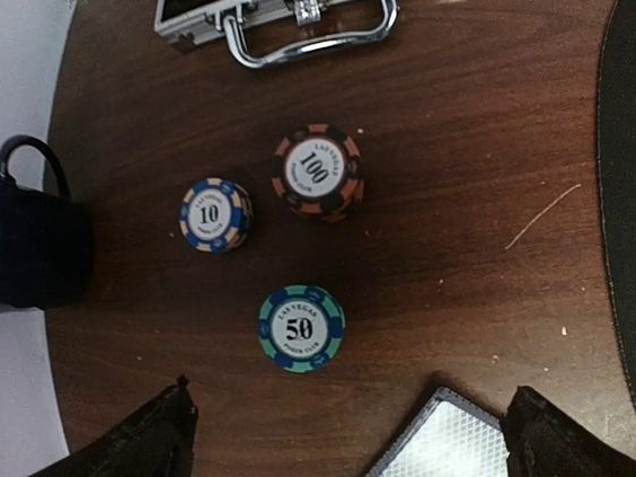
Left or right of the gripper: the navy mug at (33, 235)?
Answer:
left
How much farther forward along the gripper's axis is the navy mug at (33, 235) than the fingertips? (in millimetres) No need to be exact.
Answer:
91 mm
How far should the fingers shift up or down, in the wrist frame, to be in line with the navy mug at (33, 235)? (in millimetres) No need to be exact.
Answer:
4 mm up
